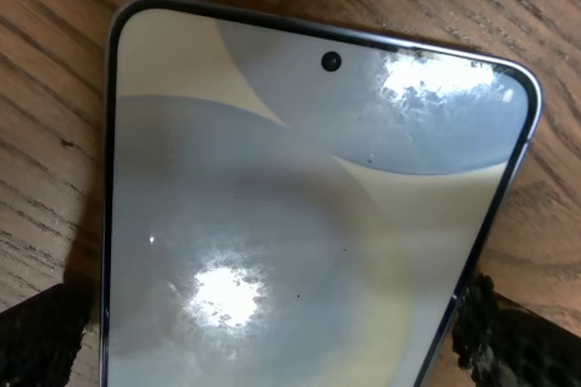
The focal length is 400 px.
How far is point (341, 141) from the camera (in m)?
0.080
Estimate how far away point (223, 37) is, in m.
0.074
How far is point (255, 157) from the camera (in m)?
0.081
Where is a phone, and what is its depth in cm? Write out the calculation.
Pixel: (316, 144)
Endpoints: (105, 191), (502, 199)
Size in pixels = sqrt((502 - 105)**2 + (199 - 191)**2) = 397 px
Actual size ~ 8.5 cm
Depth = focal length * actual size / size in pixels = 400 * 8.5 / 397 = 8.6 cm
